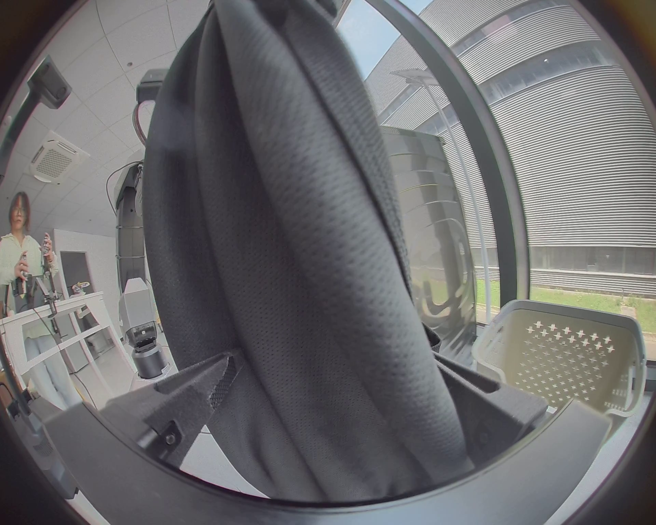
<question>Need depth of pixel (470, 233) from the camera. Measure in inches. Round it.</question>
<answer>18</answer>
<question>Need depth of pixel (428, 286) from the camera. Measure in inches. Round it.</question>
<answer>15</answer>
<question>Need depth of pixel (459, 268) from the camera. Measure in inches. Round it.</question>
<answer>17</answer>
